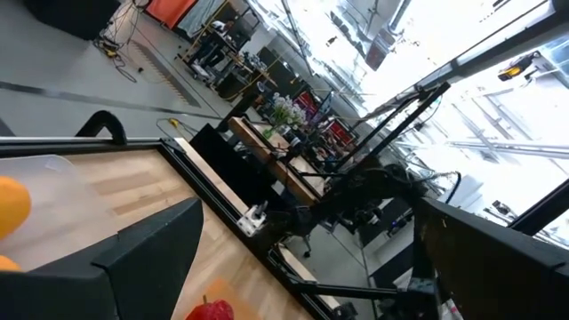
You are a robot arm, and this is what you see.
Operator: How far does point (252, 251) sit from point (279, 81), in m? Round it.
Robot: Approximately 4.7 m
Operator: Which is at a greater distance from the camera, point (223, 246) or point (289, 21)?
Robot: Point (289, 21)
Operator: Depth check: which is nearer the camera, point (279, 81) or point (252, 251)?
Robot: Point (252, 251)
Operator: From where this photo was taken, how far away is point (76, 199), in m? Round it.
Robot: Approximately 0.4 m
Operator: Tell me the distance from the camera to point (518, 90). In m, please. Round it.
Robot: Approximately 3.2 m
Operator: Say the depth of point (46, 124). In m, please. Round it.
Robot: Approximately 1.8 m
